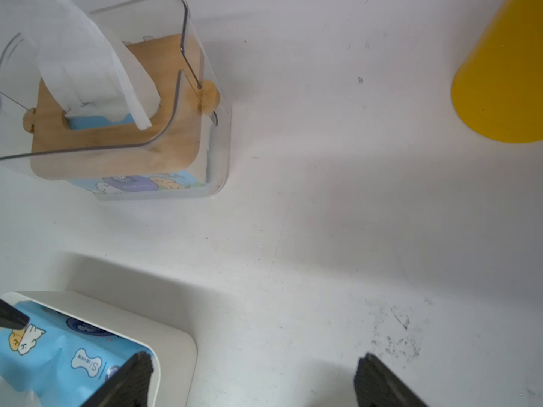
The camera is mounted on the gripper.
What offset, measured in the gripper's frame, separates the fingertips from the bamboo plate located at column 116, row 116 (mm)? Leave out the unit. Count right and up and forward as positive.

-122, +66, +183

How far to the left or right of where the gripper is pointing is the yellow pencil cup (mm)? Leave out the unit. Positive means right.

+183

For alignment with the blue pack, is a left correction of the hand required? (Y/N)

Y

In this picture, how far from the camera is the yellow pencil cup (mm)? Leave out the unit.

168

What distance is the blue pack from the camera at (mm)? Leave out the unit.

188

